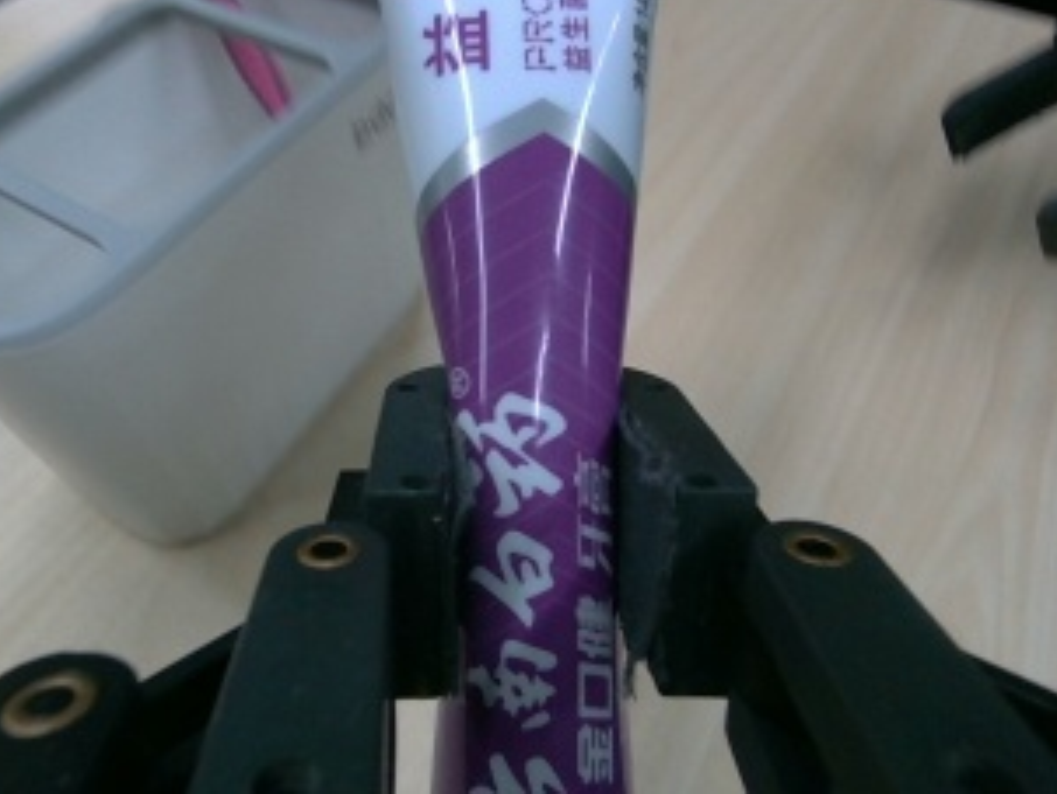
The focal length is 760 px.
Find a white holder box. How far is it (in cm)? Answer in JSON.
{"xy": [127, 243], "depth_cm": 15.7}
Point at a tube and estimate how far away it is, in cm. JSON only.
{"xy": [519, 29], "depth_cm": 8.0}
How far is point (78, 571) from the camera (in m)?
0.24
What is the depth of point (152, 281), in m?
0.16
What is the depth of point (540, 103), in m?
0.08
